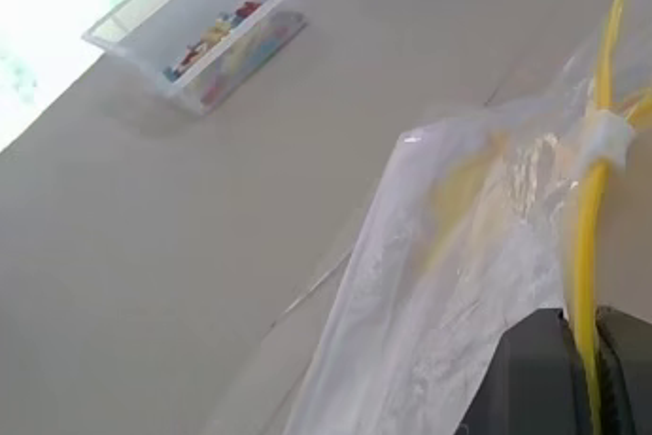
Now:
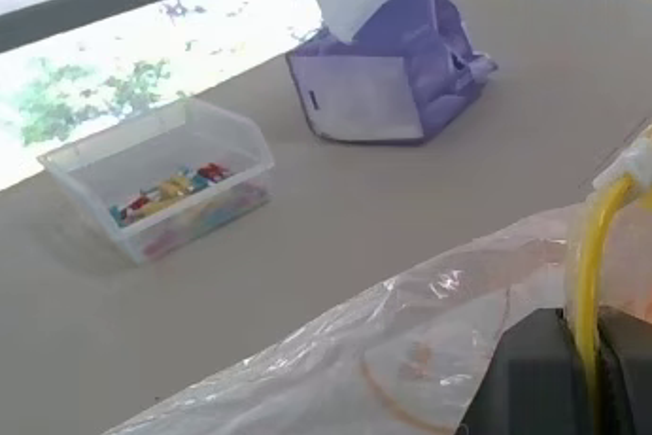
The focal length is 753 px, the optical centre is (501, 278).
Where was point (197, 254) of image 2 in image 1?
[251, 92]
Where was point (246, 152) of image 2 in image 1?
out of view
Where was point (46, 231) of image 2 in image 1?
[116, 107]
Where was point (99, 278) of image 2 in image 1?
[170, 137]
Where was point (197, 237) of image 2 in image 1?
[247, 76]
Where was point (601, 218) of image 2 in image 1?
moved
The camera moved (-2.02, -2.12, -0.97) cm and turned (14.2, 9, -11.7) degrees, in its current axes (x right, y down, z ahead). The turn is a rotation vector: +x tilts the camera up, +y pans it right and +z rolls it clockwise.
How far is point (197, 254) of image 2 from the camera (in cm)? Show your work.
Same point in image 1: (251, 92)
Lens distortion: small
With the camera's turn undone = (251, 92) rotated by (-14.2, -9, 11.7) degrees = (151, 216)
Disparity in x = 151 − 197 = -46 px
Pixels from centre = 151 − 501 = -350 px
Depth = (focal length × move right − pixels from centre × move ahead) ÷ disparity = (753 × (-2.02) − (-350) × (-0.97)) ÷ (-46) = (-1521.06 − 339.5) ÷ (-46) = -1860.56 ÷ (-46) = 40.4 cm
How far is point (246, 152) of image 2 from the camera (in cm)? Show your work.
Same point in image 1: out of view, so can't triangulate
Depth ≈ 45.9 cm
